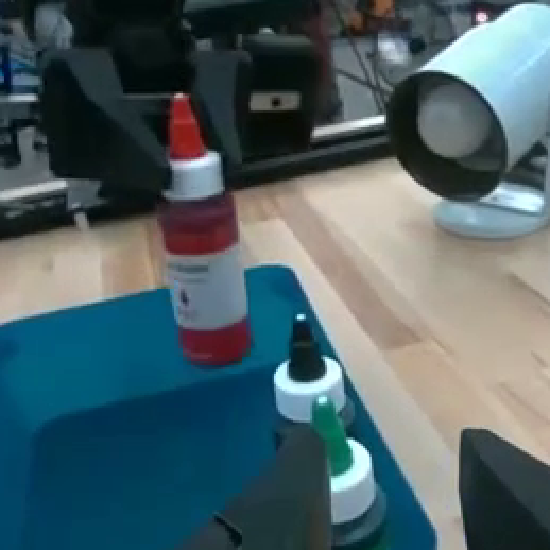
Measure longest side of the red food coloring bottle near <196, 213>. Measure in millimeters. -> 119 mm
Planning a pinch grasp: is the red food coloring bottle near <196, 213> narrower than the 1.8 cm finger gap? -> No
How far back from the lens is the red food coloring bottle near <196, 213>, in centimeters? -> 28.8 cm
